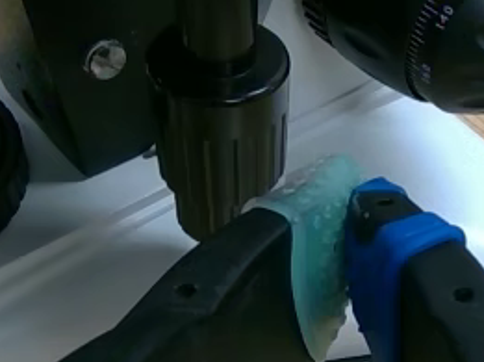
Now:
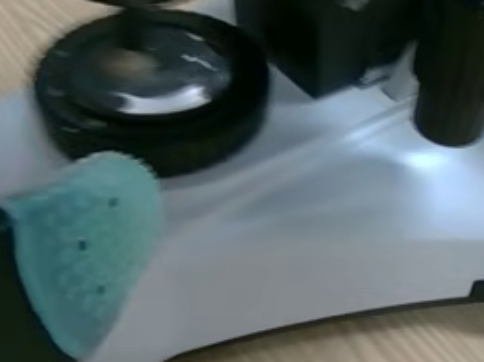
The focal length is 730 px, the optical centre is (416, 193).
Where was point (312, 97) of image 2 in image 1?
[83, 174]
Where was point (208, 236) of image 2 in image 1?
out of view
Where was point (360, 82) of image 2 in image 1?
[145, 152]
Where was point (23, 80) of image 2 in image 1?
out of view
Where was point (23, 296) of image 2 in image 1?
on the gripper
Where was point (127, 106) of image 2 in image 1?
out of view
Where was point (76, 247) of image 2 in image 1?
out of view
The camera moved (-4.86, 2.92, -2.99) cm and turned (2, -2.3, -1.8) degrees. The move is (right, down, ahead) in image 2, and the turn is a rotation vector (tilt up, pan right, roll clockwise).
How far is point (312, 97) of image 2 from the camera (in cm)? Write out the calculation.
In image 1: (83, 174)
Lens distortion: small
With the camera's turn undone = (83, 174) rotated by (-2, 2.3, 1.8) degrees = (118, 190)
Disparity in x = 118 − 312 = -194 px
Pixels from centre = 118 − 416 = -298 px
Depth = (focal length × move right − pixels from centre × move ahead) ÷ disparity = (730 × (-4.86) − (-298) × (-2.99)) ÷ (-194) = (-3547.8 − 891.02) ÷ (-194) = -4438.82 ÷ (-194) = 22.9 cm
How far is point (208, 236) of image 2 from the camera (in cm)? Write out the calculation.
In image 1: out of view, so can't triangulate
Depth by eye ≈ 20.0 cm
